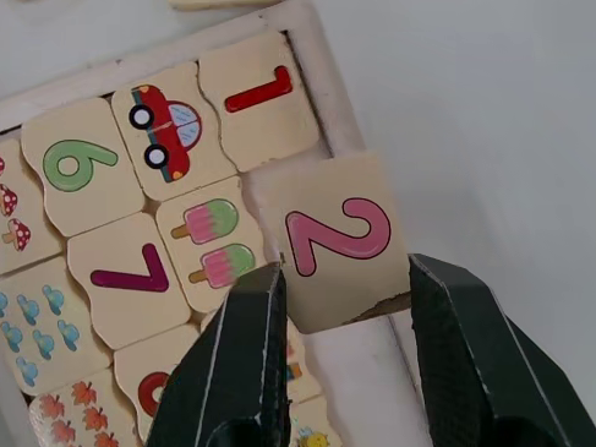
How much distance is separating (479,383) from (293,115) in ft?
0.320

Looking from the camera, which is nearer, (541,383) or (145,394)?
(541,383)

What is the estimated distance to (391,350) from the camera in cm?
14.9

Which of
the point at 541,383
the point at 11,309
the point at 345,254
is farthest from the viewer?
the point at 11,309

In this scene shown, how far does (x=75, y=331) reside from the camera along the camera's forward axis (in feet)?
0.458

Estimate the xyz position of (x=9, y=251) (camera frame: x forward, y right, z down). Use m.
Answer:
(0.138, -0.084, 0.008)

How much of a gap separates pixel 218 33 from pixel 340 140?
47 mm

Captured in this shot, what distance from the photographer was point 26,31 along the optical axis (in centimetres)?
14.0

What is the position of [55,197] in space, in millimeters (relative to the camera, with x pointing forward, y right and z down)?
(138, -70, -7)

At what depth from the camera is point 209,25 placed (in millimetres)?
142

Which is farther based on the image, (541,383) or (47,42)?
(47,42)

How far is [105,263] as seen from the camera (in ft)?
0.457

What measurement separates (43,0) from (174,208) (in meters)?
0.071

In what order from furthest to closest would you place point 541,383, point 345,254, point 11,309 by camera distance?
point 11,309 > point 345,254 > point 541,383

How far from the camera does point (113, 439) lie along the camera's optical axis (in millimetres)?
141

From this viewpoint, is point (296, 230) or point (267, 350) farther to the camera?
point (296, 230)

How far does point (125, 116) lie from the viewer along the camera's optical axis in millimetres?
139

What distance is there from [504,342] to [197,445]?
45mm

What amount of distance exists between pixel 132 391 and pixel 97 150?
0.072m

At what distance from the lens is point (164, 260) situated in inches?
5.53

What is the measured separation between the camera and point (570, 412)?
2.37 inches

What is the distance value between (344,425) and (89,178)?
107 millimetres

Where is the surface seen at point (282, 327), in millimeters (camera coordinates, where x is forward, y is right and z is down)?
(86, -3, 19)
